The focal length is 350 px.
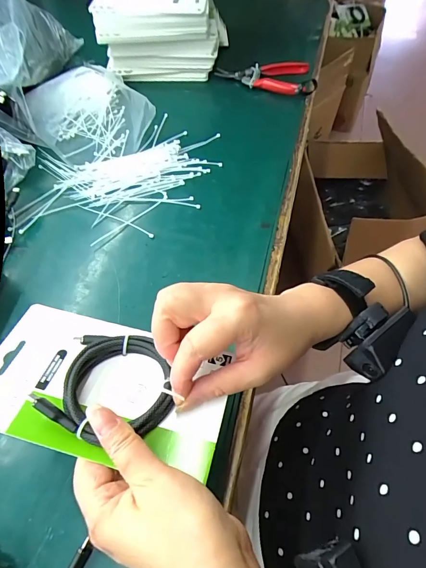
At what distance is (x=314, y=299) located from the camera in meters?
0.278

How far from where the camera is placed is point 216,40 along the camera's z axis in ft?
1.859

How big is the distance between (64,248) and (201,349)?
0.887ft

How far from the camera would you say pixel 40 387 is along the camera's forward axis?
0.828 feet

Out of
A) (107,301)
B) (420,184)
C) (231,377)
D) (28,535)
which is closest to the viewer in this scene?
(231,377)

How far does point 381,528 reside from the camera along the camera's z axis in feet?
0.612

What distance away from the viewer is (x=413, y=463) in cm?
19.4

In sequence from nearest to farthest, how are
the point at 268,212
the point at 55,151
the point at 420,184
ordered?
1. the point at 268,212
2. the point at 55,151
3. the point at 420,184

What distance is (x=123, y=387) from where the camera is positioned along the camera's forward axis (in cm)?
25.6

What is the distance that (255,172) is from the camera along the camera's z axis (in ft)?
1.605

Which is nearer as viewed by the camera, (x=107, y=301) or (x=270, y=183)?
(x=107, y=301)

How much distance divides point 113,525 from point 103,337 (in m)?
0.128

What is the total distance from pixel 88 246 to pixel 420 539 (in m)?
0.389

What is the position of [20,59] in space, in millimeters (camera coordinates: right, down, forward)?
(-257, -300, 466)

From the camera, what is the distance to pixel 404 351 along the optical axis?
0.255 m

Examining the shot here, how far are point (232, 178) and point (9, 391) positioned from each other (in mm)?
365

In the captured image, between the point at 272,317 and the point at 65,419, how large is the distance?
0.151 meters

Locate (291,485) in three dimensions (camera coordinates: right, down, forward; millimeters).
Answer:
(76, 194, 336)

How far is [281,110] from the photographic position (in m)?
0.585

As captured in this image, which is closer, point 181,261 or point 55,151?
point 181,261

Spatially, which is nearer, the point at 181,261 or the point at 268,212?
the point at 181,261

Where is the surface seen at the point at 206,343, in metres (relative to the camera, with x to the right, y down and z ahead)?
(-0.004, 0.037, 0.217)

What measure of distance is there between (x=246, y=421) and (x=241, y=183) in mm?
310
